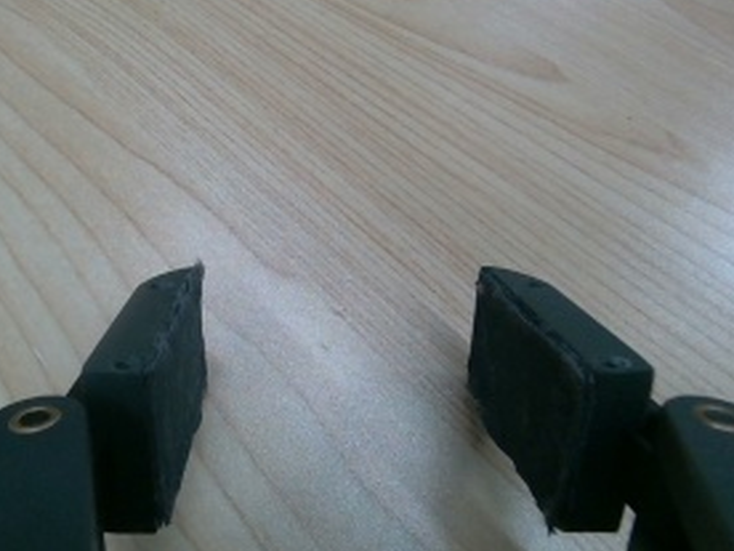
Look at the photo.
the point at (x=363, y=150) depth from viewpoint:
14.0cm.
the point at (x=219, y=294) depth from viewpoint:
11.5cm.
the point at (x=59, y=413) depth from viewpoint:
6.0cm.
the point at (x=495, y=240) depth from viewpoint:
13.0cm.
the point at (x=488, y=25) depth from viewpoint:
16.9cm.
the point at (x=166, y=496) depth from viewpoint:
6.8cm.
